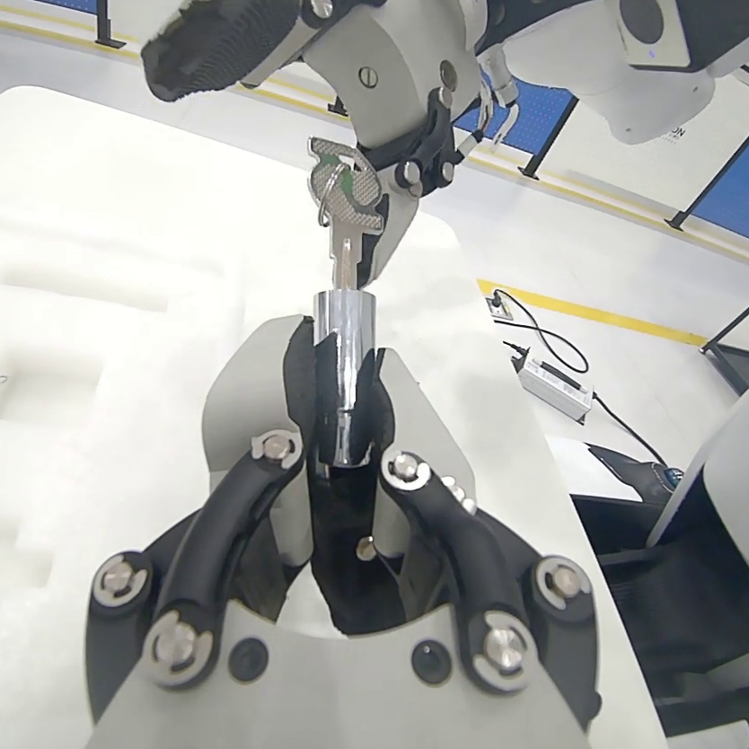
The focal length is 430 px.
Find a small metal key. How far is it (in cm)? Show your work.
Position in the image: (346, 190)
Edges: (318, 216), (379, 201)
Apparent size = sqrt((379 - 318)**2 + (216 - 201)**2) = 63 px
Physical size ~ 2.0 cm
Depth = focal length * physical size / apparent size = 430 * 2.0 / 63 = 13.7 cm
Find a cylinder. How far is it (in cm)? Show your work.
Position in the image: (342, 315)
Edges: (344, 289), (344, 467)
Apparent size = 467 - 289 = 178 px
Physical size ~ 5.0 cm
Depth = focal length * physical size / apparent size = 430 * 5.0 / 178 = 12.1 cm
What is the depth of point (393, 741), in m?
0.050
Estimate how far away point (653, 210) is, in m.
3.418
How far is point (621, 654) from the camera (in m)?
0.256
